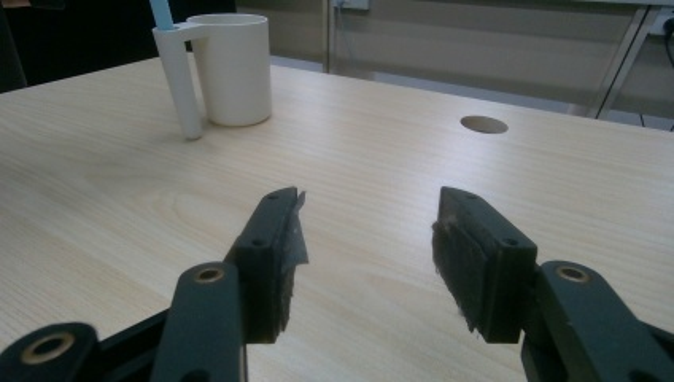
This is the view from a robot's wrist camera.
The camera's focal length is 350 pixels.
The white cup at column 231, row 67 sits 320 millimetres from the camera.
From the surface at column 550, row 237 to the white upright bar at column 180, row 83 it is 311 millimetres.
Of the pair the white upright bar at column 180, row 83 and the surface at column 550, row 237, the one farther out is the white upright bar at column 180, row 83.
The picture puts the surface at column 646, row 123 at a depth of 1391 millimetres.
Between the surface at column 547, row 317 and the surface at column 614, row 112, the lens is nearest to the surface at column 547, row 317.
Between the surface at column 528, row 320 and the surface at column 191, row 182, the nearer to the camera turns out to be the surface at column 528, row 320.
